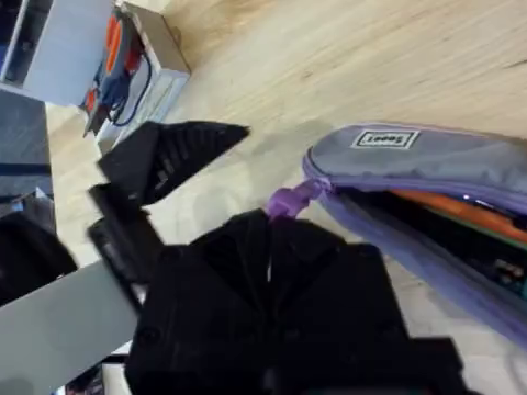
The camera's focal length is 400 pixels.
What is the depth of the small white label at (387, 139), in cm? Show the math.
Actual size ~ 3.6 cm
Opposite edges: (356, 138), (415, 140)
Size in pixels = sqrt((415 - 356)**2 + (140 - 138)**2) = 59 px
Distance = focal length * actual size / size in pixels = 400 * 3.6 / 59 = 24.4 cm
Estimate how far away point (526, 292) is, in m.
0.230
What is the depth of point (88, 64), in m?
0.533
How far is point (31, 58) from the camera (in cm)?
51.0
